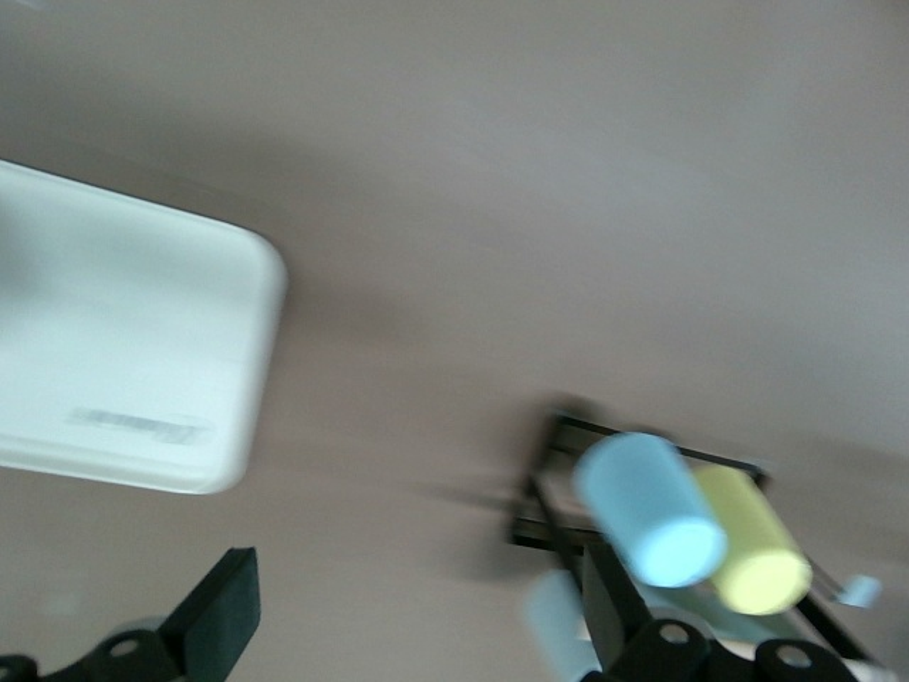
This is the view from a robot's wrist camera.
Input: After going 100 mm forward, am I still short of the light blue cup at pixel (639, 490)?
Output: Yes
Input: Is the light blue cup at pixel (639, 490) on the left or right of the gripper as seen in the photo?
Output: Right
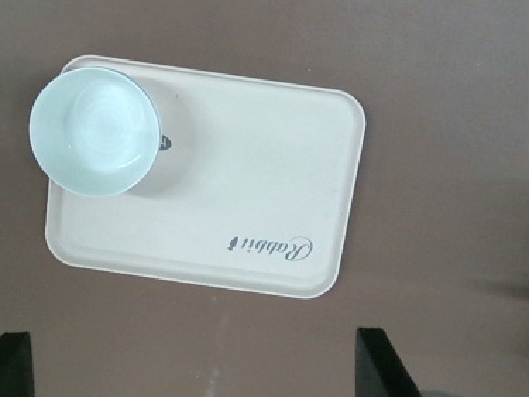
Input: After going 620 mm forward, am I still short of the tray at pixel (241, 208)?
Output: No
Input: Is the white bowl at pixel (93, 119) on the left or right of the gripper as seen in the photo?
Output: Left
